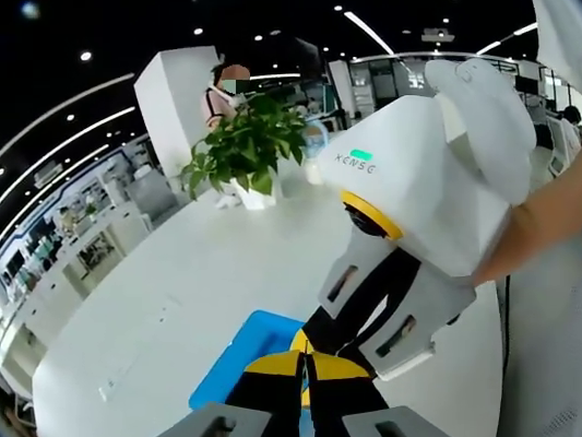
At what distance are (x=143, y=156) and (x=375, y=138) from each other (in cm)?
568.5

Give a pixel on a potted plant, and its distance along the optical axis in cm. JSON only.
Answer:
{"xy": [246, 152], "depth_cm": 53.6}

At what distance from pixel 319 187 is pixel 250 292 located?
44.2 centimetres

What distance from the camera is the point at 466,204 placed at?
5.8 centimetres

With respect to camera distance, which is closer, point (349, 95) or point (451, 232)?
point (451, 232)

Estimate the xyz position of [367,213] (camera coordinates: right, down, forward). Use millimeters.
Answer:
(26, -2, 74)

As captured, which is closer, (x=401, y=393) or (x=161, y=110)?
(x=401, y=393)

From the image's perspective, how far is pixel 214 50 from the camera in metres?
2.577

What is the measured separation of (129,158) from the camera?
4.144 m

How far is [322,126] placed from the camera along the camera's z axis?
26.39 inches

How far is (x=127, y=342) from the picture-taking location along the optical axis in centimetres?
37.0

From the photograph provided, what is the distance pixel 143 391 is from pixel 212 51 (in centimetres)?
367.5

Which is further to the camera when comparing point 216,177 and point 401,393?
point 216,177

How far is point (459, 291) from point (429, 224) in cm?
5.1

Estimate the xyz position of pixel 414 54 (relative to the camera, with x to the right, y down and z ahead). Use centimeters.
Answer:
(284.8, -407.9, 391.0)

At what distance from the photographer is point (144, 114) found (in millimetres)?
2597

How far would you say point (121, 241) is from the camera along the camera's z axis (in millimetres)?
2099

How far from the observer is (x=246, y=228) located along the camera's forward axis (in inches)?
25.49
